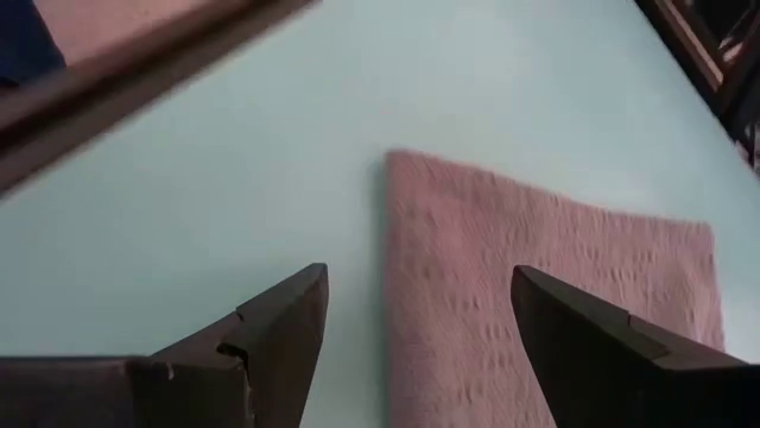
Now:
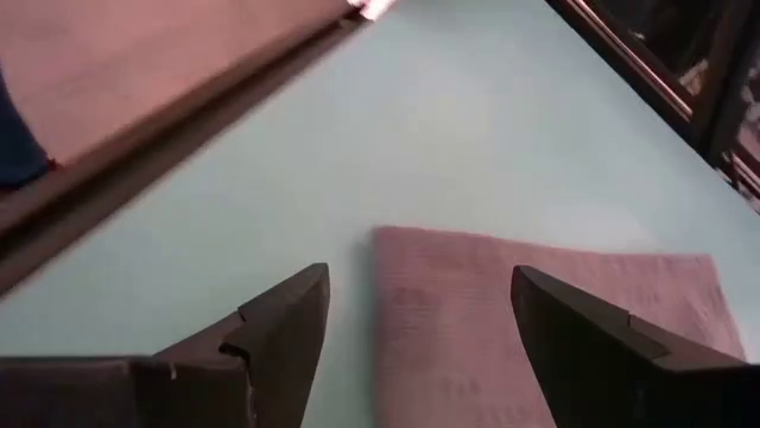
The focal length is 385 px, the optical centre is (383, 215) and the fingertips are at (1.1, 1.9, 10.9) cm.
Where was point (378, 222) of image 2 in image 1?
[392, 144]
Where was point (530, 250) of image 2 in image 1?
[536, 195]
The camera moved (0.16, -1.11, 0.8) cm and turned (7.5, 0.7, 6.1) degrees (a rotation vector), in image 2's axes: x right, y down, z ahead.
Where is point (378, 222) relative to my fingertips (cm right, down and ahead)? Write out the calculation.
In image 1: (392, 144)
Lens distortion: small
Corrected for the turn = (392, 144) rotated by (-7.5, -0.7, -6.1) degrees = (382, 195)
Parallax in y = 195 - 222 = -27 px
Pixels from centre = 195 - 215 = -20 px
Depth = (focal length * move down - pixels from centre * move ahead) / parallax = (385 * (-1.11) - (-20) * 0.8) / (-27) = (-427.35 - (-16)) / (-27) = -411.35 / (-27) = 15.2 cm
Right of the camera = (x - centre x) * depth / focal length = (378 - 383) * 15.2 / 385 = -0.2 cm
Down from the camera = (y - centre y) * depth / focal length = (222 - 215) * 15.2 / 385 = 0.3 cm
From the fingertips = (right, down, depth) - fingertips = (-0.2, 0.3, 15.2) - (1.1, 1.9, 10.9) = (-1.3, -1.6, 4.3) cm
Between the fingers? no
